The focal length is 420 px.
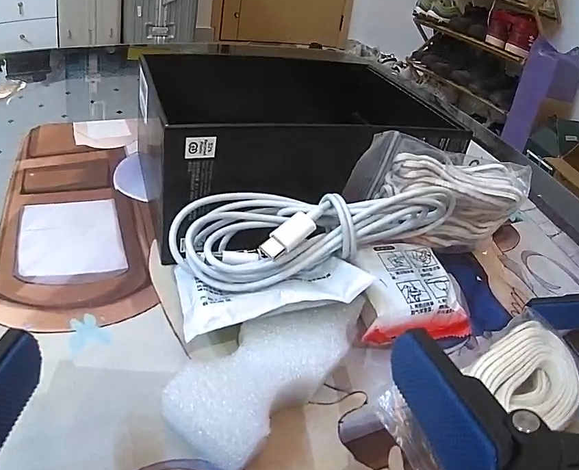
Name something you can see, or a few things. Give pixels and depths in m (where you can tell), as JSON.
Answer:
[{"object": "coiled white charging cable", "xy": [289, 234]}, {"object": "black open box", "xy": [289, 111], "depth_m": 0.298}]

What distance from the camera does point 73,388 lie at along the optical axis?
136mm

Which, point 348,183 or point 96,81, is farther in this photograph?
point 96,81

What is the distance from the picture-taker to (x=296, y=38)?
2.524m

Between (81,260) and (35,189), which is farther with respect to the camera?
(35,189)

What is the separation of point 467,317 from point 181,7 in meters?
1.901

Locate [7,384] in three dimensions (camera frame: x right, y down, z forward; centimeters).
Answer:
(-6.5, 3.7, 7.9)

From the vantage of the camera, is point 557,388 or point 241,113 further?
point 241,113

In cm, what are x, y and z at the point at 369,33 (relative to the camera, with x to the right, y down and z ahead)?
(54.9, -126.0, 243.9)

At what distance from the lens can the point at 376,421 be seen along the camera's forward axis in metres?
0.156

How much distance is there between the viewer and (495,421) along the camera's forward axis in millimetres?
77

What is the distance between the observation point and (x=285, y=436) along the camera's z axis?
5.66 inches

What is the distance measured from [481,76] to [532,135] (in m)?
0.400

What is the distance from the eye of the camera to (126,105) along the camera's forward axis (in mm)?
353

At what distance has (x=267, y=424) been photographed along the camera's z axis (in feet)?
0.413

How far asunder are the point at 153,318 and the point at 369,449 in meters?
0.106

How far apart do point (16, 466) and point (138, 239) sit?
5.24 inches

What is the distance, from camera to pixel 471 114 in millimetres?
1682
